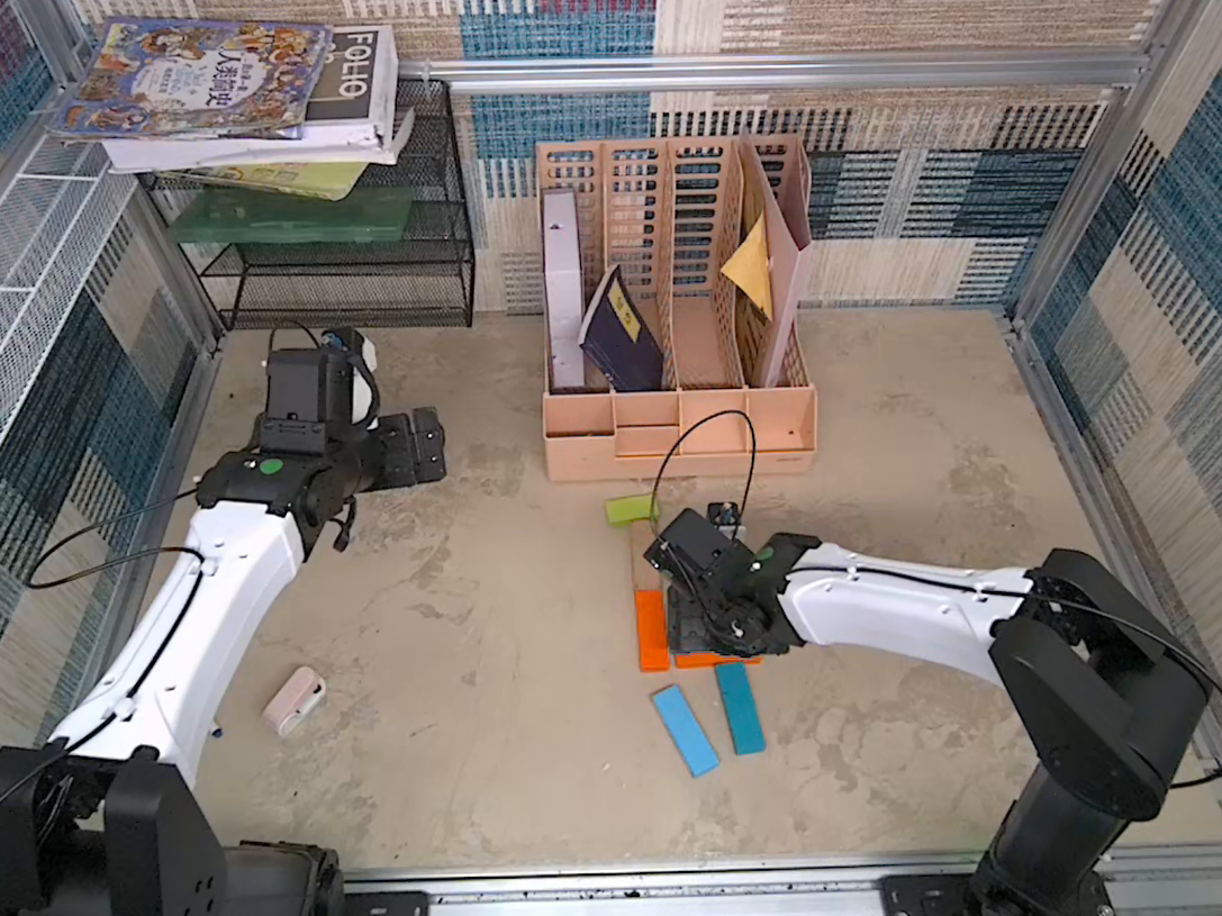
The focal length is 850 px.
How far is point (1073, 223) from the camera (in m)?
1.124
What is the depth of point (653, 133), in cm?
104.7
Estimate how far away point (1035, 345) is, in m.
1.248
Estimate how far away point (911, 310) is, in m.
1.277
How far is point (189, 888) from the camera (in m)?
0.431
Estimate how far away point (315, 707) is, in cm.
88.0
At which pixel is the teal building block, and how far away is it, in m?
(733, 681), 0.897 m
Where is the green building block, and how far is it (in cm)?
(622, 506), 103.4 cm
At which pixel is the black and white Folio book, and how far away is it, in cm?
(356, 111), 81.0 cm
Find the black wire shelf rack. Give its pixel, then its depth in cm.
(390, 241), 95.5 cm
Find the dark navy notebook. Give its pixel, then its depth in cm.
(619, 333), 108.0 cm
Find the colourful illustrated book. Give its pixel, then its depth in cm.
(200, 79), 83.4 cm
